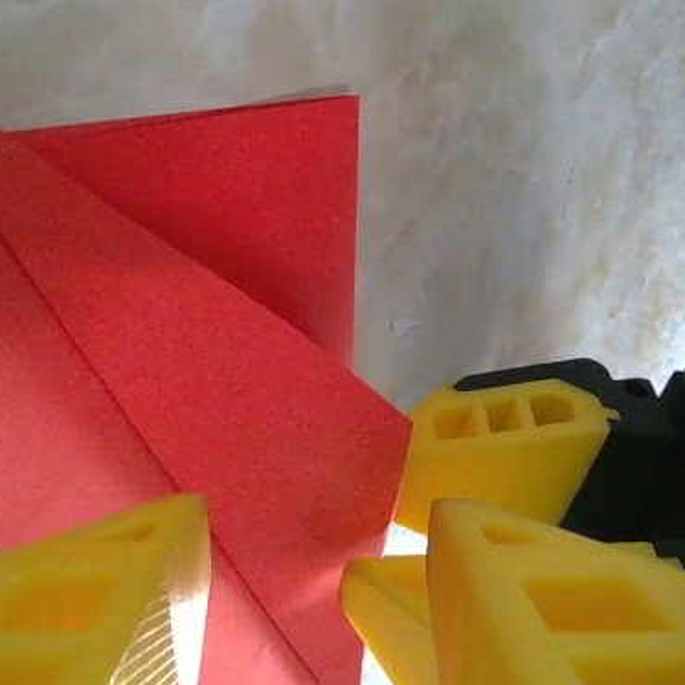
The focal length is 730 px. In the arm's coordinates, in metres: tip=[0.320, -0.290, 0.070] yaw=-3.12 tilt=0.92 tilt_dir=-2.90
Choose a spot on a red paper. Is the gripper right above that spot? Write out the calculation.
Red paper: at (107, 349)
Going straight down, the gripper lands at: (76, 412)
Error right in the image ≈ 0.006 m
Error up in the image ≈ 0.010 m
Image right, in the arm's axes = (cos(yaw), sin(yaw)) = (cos(-3.12), sin(-3.12)) = (-1.000, -0.022)
Image up, in the arm's axes = (-sin(yaw), cos(yaw)) = (0.022, -1.000)
Move = error right × image right + error up × image up = 0.006 × (-1.000, -0.022) + 0.010 × (0.022, -1.000) = (-0.006, -0.010) m
Target = tip + move = (0.320, -0.290) + (-0.006, -0.010) = (0.314, -0.300) m
Length of the move = √((-0.006)² + (-0.010)²) = 0.012 m
Lined up (within 0.02 m)? 0.012 < 0.02, so yes
